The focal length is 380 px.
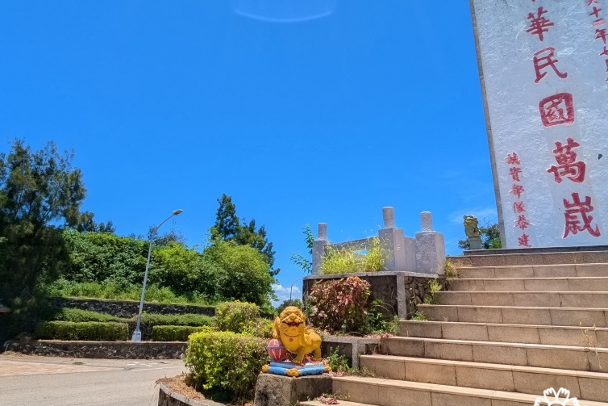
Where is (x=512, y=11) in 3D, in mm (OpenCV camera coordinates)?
(5733, -5282, 11003)

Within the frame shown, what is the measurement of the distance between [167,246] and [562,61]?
24513 mm

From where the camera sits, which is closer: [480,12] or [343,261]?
[343,261]

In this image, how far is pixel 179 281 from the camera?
2470 cm

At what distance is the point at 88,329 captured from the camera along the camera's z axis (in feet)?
55.7

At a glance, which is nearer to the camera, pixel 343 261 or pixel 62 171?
pixel 343 261

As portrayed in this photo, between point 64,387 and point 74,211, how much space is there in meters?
11.2

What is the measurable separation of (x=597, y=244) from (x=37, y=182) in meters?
21.8

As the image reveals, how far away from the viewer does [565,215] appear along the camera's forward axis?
9187 millimetres

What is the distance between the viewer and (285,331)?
4.18 m

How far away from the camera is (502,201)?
32.6 feet

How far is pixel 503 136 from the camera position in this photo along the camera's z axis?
10267mm

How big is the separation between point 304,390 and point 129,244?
2353 centimetres

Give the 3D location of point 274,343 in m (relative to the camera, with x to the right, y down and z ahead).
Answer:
(-0.34, 1.57, 4.23)

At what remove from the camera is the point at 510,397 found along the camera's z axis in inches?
135

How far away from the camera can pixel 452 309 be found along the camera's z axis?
5.27 metres

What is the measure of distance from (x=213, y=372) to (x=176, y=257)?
852 inches

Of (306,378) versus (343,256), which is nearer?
(306,378)

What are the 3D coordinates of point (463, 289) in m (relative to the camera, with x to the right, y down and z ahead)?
(2.42, 1.34, 6.03)

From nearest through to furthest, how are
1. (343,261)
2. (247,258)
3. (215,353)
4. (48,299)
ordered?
(215,353) → (343,261) → (48,299) → (247,258)

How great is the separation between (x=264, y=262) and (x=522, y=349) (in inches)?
1074

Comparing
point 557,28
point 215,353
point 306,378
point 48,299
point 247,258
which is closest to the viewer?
point 306,378

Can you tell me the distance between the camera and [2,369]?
473 inches
